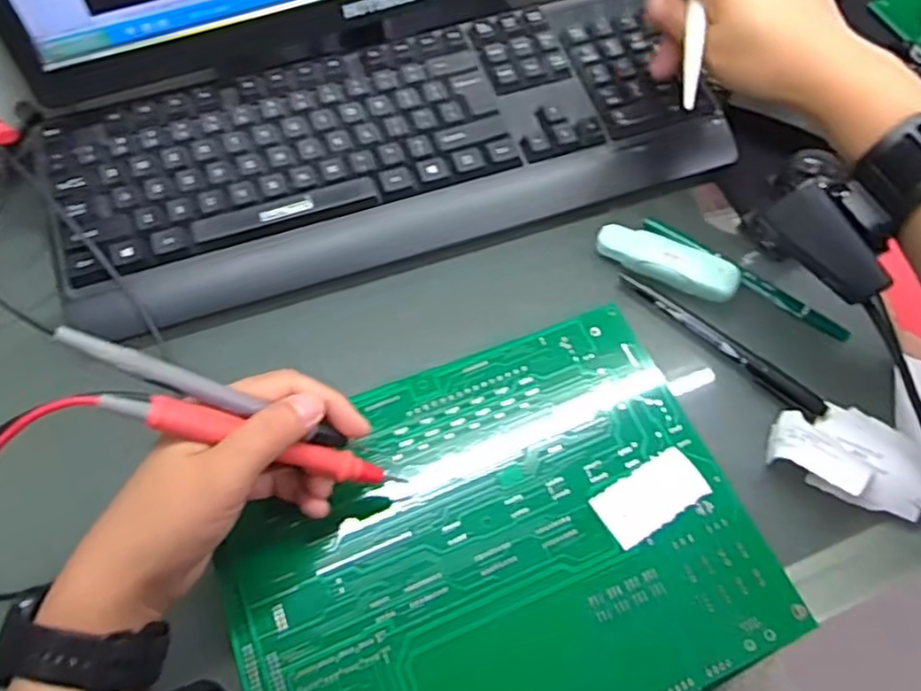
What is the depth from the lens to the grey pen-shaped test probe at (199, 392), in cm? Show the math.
Opposite edges: (54, 332), (346, 444)
Physical size parallel to the image plane ≈ 13.4 cm
Size in the image = sqrt((346 - 54)^2 + (444 - 332)^2) = 313 px
Focal length ≈ 700 px
Depth = focal length * physical size / size in the image = 700 * 13.4 / 313 = 30.0 cm
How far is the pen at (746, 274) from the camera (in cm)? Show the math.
Opposite edges: (647, 218), (849, 337)
Physical size parallel to the image plane ≈ 14.6 cm
Size in the image = sqrt((849 - 647)^2 + (337 - 218)^2) = 234 px
Depth = focal length * physical size / size in the image = 700 * 14.6 / 234 = 43.7 cm
